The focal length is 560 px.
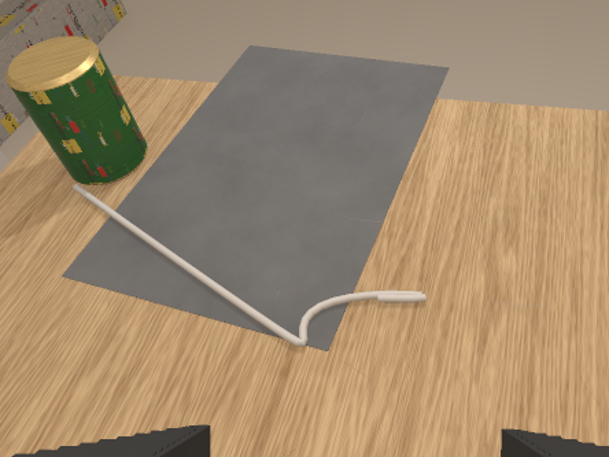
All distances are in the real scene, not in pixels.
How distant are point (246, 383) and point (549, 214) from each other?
257mm

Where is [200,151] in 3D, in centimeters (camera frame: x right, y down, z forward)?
(-9.6, -7.2, 53.9)

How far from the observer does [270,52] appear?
0.632 meters

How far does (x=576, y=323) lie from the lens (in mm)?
357

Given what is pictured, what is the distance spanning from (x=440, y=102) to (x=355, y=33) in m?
1.392

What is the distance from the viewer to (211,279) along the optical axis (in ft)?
1.431

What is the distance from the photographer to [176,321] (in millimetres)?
417

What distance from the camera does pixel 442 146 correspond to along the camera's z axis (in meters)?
0.489

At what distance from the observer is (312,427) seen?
34.6 cm

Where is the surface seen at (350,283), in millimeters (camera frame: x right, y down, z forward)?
(34, 40, 410)

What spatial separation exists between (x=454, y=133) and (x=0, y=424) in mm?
412

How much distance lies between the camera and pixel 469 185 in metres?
0.453

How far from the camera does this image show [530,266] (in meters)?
0.392

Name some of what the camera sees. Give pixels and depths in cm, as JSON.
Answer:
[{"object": "can", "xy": [78, 109], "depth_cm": 46.9}]
